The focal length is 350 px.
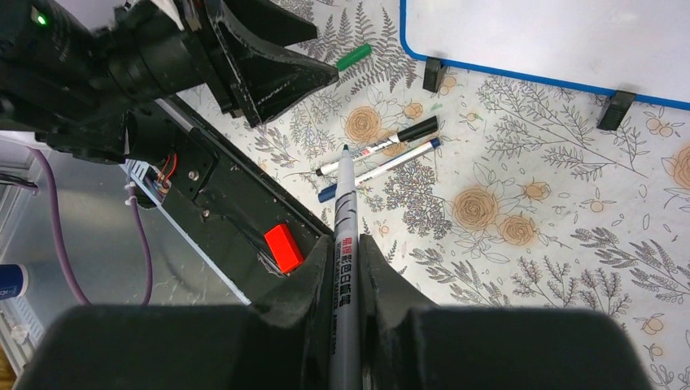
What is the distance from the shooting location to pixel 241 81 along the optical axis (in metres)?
0.25

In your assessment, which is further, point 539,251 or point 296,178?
point 296,178

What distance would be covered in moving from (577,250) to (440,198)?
12.3 centimetres

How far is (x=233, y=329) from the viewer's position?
0.03 meters

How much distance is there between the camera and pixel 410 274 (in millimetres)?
354

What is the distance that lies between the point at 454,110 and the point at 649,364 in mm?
263

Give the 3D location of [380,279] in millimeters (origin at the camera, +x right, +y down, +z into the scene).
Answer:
(9, 21, 93)

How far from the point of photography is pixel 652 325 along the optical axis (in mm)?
273

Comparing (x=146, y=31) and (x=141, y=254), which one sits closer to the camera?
(x=146, y=31)

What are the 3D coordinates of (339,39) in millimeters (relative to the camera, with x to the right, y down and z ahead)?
(-10, -183, 401)

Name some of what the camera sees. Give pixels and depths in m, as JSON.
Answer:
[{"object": "uncapped marker", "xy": [343, 204], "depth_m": 0.156}]

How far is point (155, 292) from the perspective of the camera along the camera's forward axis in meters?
0.50

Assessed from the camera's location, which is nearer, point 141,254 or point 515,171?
point 515,171

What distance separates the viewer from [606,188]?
0.29m

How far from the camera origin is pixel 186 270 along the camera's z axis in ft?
1.57

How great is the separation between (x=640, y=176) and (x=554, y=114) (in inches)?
3.28

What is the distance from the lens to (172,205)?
0.49m

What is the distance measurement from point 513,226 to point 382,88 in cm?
19.1
